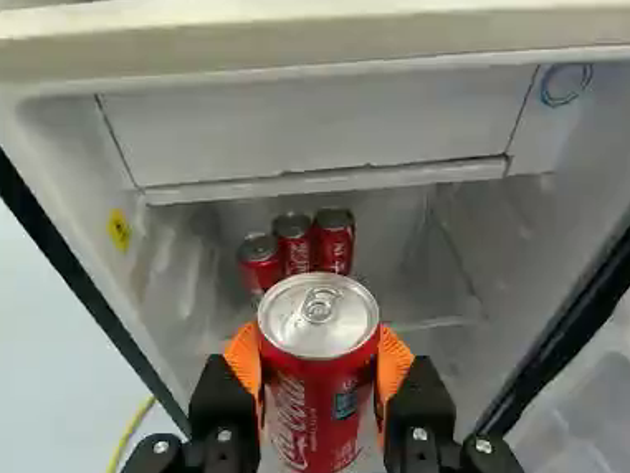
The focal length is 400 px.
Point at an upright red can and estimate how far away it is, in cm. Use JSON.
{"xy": [319, 396], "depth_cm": 14.9}
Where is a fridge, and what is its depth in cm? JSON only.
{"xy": [323, 30], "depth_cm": 19.0}
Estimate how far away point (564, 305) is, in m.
0.40
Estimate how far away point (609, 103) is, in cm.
30.0
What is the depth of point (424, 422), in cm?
12.9
